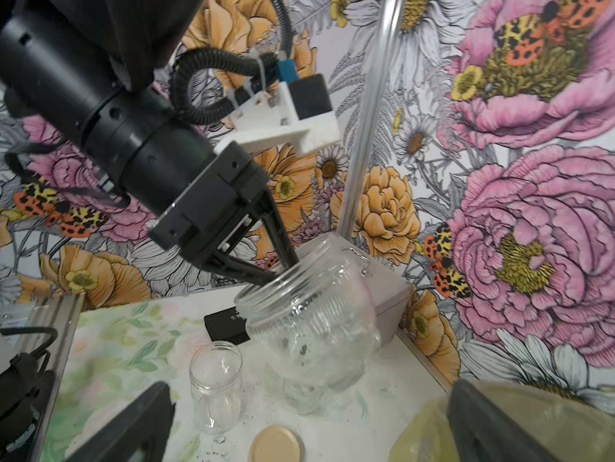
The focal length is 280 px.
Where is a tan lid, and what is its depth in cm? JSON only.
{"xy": [274, 455], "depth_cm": 43.9}
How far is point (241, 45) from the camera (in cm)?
58.3
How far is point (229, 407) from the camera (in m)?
0.490
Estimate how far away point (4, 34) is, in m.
0.143
